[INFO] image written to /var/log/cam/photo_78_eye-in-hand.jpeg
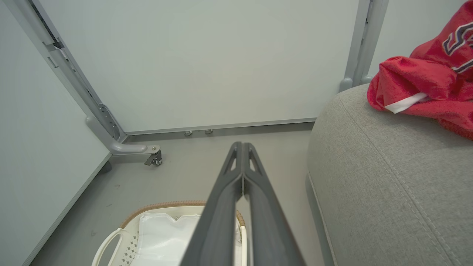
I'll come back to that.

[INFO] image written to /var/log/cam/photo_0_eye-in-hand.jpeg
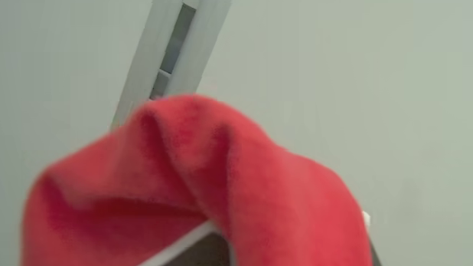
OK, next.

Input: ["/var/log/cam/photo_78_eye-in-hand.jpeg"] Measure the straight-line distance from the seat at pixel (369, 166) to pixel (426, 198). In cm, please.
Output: 7.3 cm
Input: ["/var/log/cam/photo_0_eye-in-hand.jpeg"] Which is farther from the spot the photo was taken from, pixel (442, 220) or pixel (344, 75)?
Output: pixel (442, 220)
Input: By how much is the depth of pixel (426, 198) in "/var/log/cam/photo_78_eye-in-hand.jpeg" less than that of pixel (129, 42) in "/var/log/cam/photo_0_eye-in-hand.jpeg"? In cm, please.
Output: 35.3 cm
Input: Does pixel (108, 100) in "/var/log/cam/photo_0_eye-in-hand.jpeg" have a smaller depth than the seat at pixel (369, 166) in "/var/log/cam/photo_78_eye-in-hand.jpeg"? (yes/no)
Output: no
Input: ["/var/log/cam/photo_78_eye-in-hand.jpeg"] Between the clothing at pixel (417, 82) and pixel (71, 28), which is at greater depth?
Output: pixel (71, 28)
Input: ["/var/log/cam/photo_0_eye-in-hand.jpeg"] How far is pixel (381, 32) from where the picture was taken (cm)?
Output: 59.6 cm
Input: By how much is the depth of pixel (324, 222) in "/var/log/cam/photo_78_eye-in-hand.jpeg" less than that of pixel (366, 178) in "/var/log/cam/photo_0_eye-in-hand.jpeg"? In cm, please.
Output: 32.3 cm
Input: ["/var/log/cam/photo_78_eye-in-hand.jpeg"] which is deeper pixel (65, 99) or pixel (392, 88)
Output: pixel (65, 99)
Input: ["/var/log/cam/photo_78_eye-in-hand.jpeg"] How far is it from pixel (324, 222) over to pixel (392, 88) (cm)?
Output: 28.7 cm
